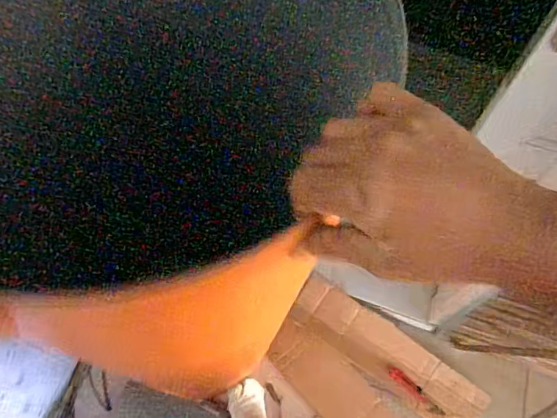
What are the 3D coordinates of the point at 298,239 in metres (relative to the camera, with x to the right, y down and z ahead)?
(0.012, 0.019, 0.296)

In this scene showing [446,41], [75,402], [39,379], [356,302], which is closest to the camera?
[446,41]

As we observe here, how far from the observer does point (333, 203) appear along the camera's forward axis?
10.00 inches

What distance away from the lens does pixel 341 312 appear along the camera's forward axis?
1.441 metres

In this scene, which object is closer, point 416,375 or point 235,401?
point 235,401

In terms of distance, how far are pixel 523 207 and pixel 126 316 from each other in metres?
1.276

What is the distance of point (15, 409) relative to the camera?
1099mm

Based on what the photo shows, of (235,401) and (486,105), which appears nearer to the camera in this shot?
(486,105)

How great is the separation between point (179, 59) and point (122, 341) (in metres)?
0.951

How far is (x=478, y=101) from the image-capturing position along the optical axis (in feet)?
2.828

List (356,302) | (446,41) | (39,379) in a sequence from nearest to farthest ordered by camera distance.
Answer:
(446,41), (39,379), (356,302)

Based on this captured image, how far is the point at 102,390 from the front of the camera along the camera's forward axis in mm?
1313

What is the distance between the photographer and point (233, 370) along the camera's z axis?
133.6 cm

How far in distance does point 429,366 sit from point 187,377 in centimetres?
67.7

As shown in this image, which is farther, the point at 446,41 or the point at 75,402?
the point at 75,402

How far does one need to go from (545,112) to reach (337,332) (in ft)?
2.723

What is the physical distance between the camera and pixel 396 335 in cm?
142.2

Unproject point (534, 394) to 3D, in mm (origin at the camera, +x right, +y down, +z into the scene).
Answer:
(715, 518, 1366)

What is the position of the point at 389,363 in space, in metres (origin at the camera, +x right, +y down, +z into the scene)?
(0.316, 0.438, 1.390)

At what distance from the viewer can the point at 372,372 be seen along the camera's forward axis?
1.378 metres

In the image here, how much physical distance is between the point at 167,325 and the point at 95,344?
0.656 ft

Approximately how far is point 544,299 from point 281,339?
26.97 inches

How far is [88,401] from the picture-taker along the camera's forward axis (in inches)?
51.04
